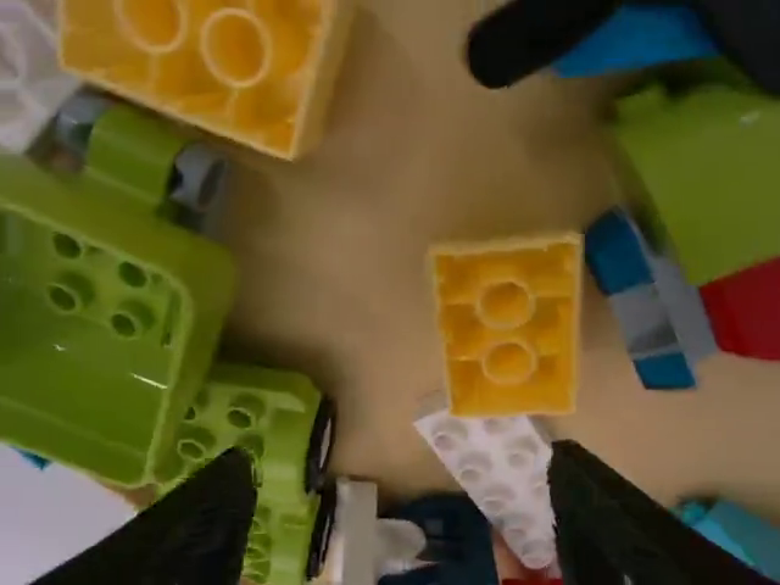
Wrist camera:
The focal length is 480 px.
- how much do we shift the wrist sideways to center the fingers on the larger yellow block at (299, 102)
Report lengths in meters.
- Left: 0.021 m.
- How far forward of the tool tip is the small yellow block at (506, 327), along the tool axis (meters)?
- 0.031 m.
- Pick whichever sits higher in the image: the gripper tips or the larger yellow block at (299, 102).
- The larger yellow block at (299, 102).
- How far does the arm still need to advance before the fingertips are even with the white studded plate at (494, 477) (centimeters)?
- 4.5 cm.
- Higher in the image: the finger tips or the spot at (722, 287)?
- The spot at (722, 287).
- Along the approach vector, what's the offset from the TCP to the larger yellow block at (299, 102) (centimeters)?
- 3.6 cm.
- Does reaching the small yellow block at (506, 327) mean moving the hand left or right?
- Right.
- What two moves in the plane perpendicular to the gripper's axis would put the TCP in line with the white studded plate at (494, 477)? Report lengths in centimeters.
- Right: 3.0 cm, down: 5.0 cm.
